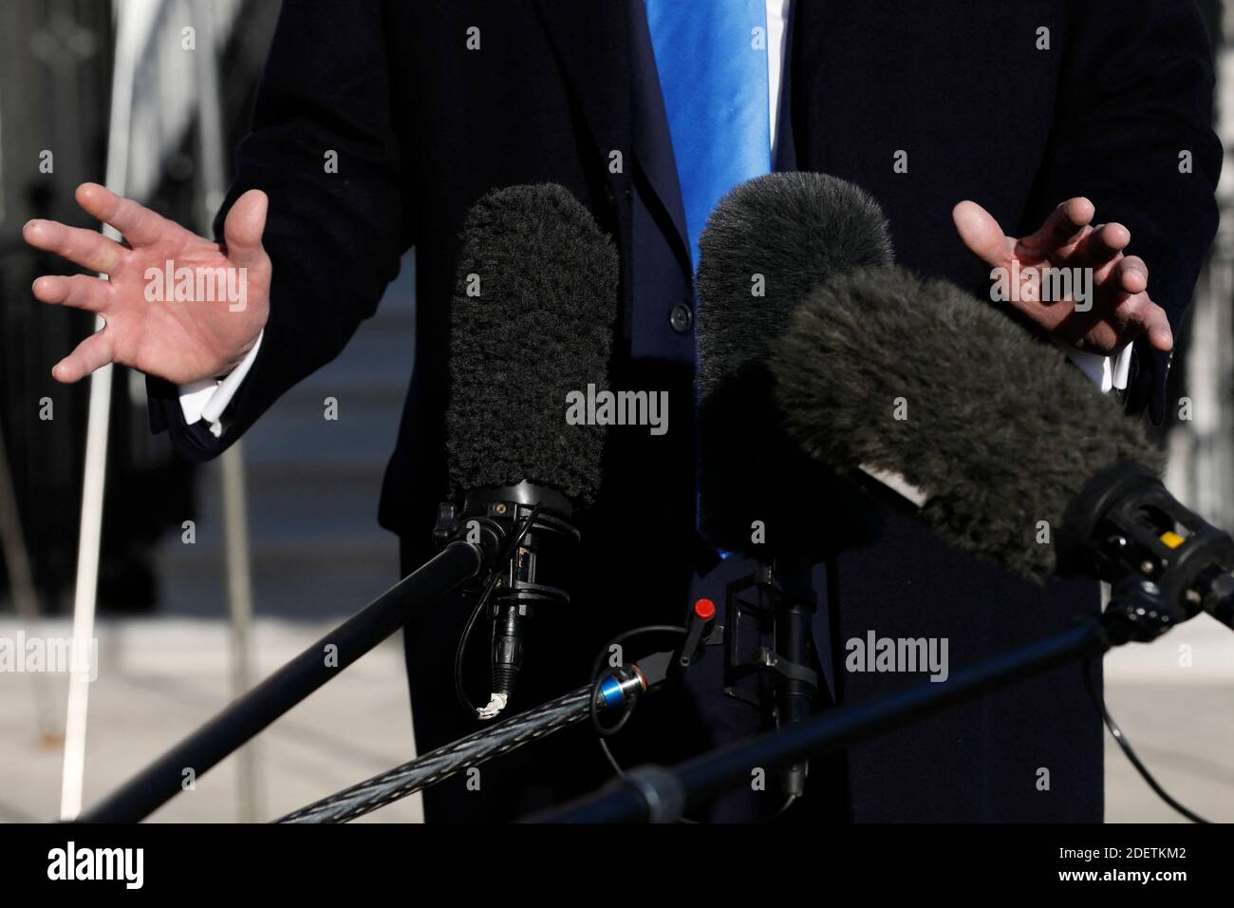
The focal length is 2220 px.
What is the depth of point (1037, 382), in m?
1.463
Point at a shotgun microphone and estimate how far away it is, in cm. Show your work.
Position in the image: (747, 420)
Endpoints: (776, 173), (781, 785)
Span in pixels = √((781 - 776)² + (785 - 173)²) = 612 px
Real span ≈ 44.9 cm
Distance = focal length × real span / span in pixels = 2220 × 44.9 / 612 = 162.9 cm
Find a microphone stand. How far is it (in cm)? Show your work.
Position in the image: (870, 720)
Endpoints: (530, 820), (1176, 607)
Span in pixels = √((1176 - 530)² + (820 - 607)²) = 680 px
Real span ≈ 41.6 cm
Distance = focal length × real span / span in pixels = 2220 × 41.6 / 680 = 135.8 cm
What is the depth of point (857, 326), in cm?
151.7
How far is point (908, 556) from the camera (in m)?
2.023
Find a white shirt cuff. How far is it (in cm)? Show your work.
Position in the image: (215, 393)
Endpoints: (186, 422), (264, 331)
Span in pixels = √((264 - 186)² + (422 - 331)²) = 120 px
Real span ≈ 9.9 cm
Distance = focal length × real span / span in pixels = 2220 × 9.9 / 120 = 183.2 cm
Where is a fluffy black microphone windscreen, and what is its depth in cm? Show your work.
Position in the image: (950, 409)
Endpoints: (794, 320), (1158, 472)
Span in pixels = √((1158 - 794)² + (472 - 320)²) = 394 px
Real span ≈ 26.0 cm
Distance = focal length × real span / span in pixels = 2220 × 26.0 / 394 = 146.5 cm
